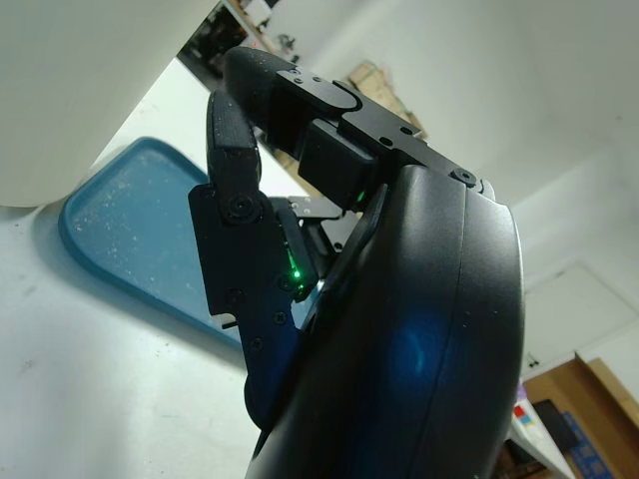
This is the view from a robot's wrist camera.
distance from the surface at <482, 58> to the surface at <282, 278>? Give it in feet. Roughly is fine. Don't use digits.
fourteen feet
Give the depth of the surface at <277, 38> relative to the camera. Give it in feet. Roughly is fine. Don't use digits.
twelve feet
What is the range offset of the surface at <576, 44> behind the surface at <105, 360>? Give it in feet. Roughly is fine. Don't use digits.
eight feet
I need to know which of the surface at <282, 278> and the surface at <482, 58> is farther from the camera.
the surface at <482, 58>
What's the depth of the surface at <471, 95> in this frame? Give it in feet. Roughly is fine. Don't use digits.
eleven feet
So how far away from us is the surface at <213, 56> in this picture? Give it in feet. Roughly is fine. Don't use digits.
twelve feet
